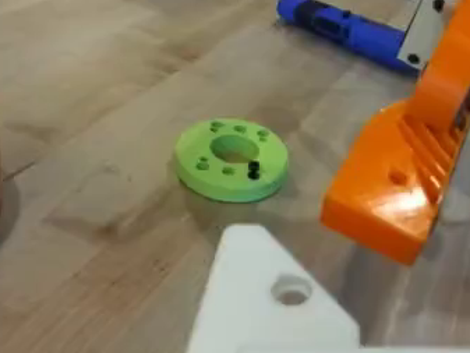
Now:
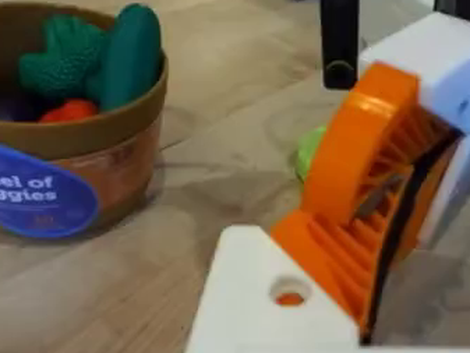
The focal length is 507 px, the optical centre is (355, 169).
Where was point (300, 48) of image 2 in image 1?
[168, 38]
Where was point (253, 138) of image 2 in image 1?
[123, 147]
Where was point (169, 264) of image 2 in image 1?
[36, 308]
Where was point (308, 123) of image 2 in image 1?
[187, 120]
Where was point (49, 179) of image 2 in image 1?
out of view
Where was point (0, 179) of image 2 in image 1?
out of view
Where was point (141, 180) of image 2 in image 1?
out of view
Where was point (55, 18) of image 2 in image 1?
out of view
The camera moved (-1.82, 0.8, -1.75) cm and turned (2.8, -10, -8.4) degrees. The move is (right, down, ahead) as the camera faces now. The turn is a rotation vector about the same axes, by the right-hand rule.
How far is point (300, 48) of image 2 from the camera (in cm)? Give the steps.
Match in image 1: (168, 38)
Lens distortion: small
With the camera's turn undone = (168, 38) rotated by (-2.8, 10, 8.4) degrees = (283, 51)
Disparity in x = 283 - 300 = -17 px
Pixels from centre = 283 - 355 = -72 px
Depth = (focal length * move right - pixels from centre * move ahead) / disparity = (507 * (-1.82) - (-72) * (-1.75)) / (-17) = (-922.74 - 126) / (-17) = -1048.74 / (-17) = 61.7 cm
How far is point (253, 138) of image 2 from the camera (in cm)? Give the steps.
Match in image 1: (123, 147)
Lens distortion: small
With the camera's turn undone = (123, 147) rotated by (-2.8, 10, 8.4) degrees = (227, 147)
Disparity in x = 227 - 253 = -26 px
Pixels from centre = 227 - 355 = -128 px
Depth = (focal length * move right - pixels from centre * move ahead) / disparity = (507 * (-1.82) - (-128) * (-1.75)) / (-26) = (-922.74 - 224) / (-26) = -1146.74 / (-26) = 44.1 cm
